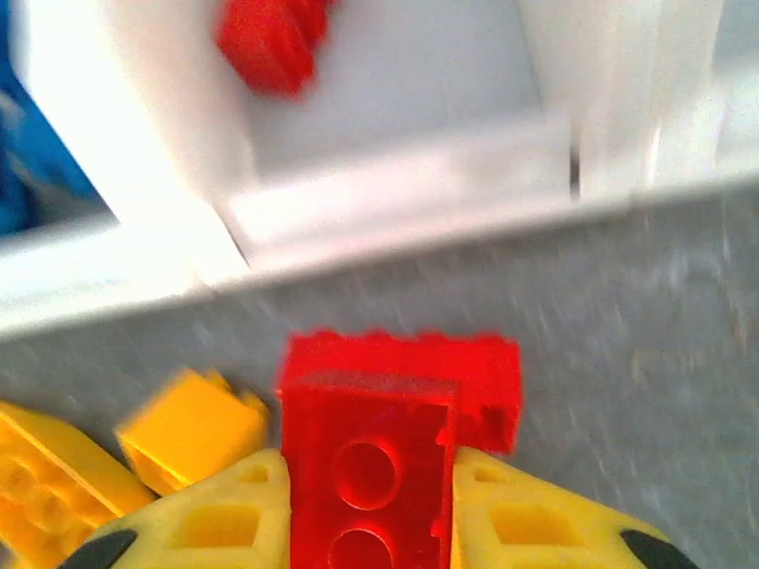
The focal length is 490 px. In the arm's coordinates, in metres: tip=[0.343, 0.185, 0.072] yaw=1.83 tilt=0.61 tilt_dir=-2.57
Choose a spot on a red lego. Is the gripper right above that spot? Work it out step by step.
Red lego: pixel (368, 479)
Spot straight below the gripper: (377, 477)
Offset right in the picture ~ 0.001 m
Offset up in the picture ~ 0.002 m
Picture right, in the arm's axes = (cos(yaw), sin(yaw)) = (cos(1.83), sin(1.83)) = (-0.256, 0.967)
Picture up, in the arm's axes = (-sin(yaw), cos(yaw)) = (-0.967, -0.256)
Move = offset right * picture right + offset up * picture up = 0.001 * (-0.256, 0.967) + 0.002 * (-0.967, -0.256) = (-0.002, 0.000) m
Target = tip + move = (0.343, 0.185) + (-0.002, 0.000) = (0.341, 0.185) m
Length of the move = sqrt((-0.002)**2 + 0.000**2) = 0.002 m
Lined up (within 0.02 m)? 0.002 < 0.02, so yes
